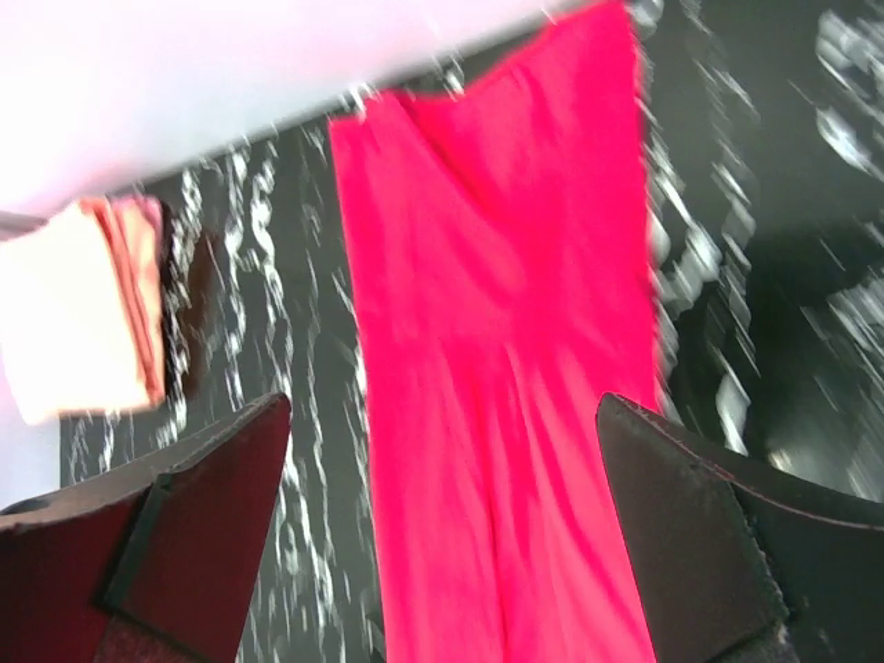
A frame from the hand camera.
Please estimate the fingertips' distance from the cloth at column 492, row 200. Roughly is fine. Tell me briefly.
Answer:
27 centimeters in a straight line.
